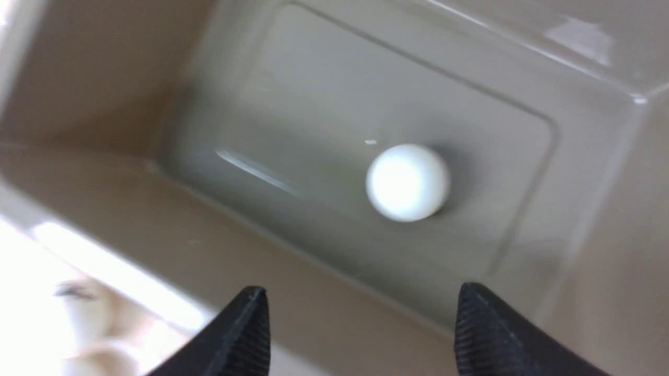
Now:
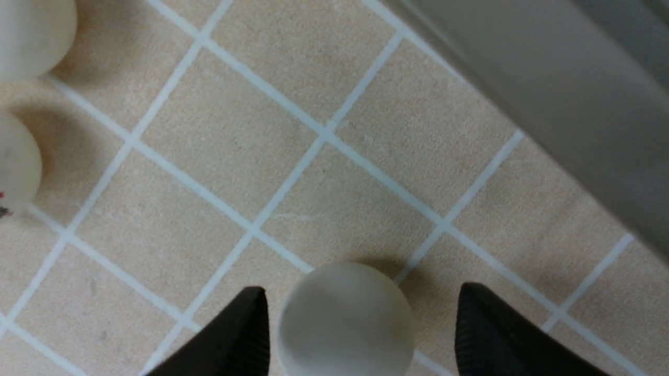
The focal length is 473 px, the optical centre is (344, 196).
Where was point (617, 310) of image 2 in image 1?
out of view
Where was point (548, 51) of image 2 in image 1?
[341, 264]
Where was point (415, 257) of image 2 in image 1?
out of view
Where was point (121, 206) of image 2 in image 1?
out of view
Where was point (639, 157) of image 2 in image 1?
[406, 308]
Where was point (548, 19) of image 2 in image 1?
[336, 247]
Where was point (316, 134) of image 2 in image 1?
hidden
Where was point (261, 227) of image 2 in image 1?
out of view
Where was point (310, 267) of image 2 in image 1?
out of view
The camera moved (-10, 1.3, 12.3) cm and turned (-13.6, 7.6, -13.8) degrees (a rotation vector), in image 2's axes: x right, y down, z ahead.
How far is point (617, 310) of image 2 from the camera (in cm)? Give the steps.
In image 1: out of view, so can't triangulate
Depth ≈ 15.4 cm
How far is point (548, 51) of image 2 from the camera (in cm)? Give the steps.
In image 1: (341, 264)
Lens distortion: small
With the camera's turn undone = (341, 264) rotated by (13.6, -7.6, 13.8) degrees = (276, 142)
Disparity in x = 276 - 548 = -272 px
Pixels from centre = 276 - 344 = -68 px
Depth = (focal length · move right - pixels from centre · move ahead) / disparity = (473 · (-10) - (-68) · 12.3) / (-272) = (-4730 - (-836.4)) / (-272) = -3893.6 / (-272) = 14.3 cm
